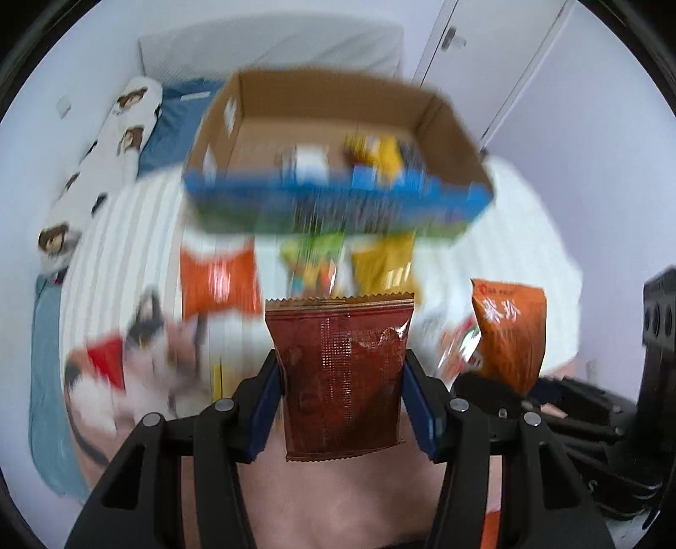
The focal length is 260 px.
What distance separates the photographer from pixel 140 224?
0.825 ft

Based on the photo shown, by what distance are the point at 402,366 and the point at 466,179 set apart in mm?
291

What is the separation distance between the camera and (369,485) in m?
0.215

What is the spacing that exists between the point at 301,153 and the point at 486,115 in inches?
80.43

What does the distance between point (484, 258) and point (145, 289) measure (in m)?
0.424

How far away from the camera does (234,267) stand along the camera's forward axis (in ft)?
0.828

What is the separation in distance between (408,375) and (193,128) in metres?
1.261

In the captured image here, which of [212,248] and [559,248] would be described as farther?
[559,248]

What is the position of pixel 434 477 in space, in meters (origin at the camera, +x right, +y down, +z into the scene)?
(0.108, 0.219, 0.222)

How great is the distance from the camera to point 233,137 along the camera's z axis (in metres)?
0.325

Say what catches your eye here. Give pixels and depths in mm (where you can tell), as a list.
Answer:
- open cardboard box (333, 127): 380 mm
- dark red snack packet (341, 372): 99 mm
- yellow bag (386, 262): 286 mm
- orange bag (217, 282): 241 mm
- small red packet (105, 363)

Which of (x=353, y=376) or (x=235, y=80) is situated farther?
(x=235, y=80)

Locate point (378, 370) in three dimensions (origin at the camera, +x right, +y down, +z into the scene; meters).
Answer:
(0.015, 0.034, 0.100)

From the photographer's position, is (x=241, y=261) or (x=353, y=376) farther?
(x=241, y=261)

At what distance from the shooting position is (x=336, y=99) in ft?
1.105

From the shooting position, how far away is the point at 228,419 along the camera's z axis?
0.066 m

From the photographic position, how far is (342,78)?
30.5 cm

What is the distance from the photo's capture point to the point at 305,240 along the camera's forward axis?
0.288 metres
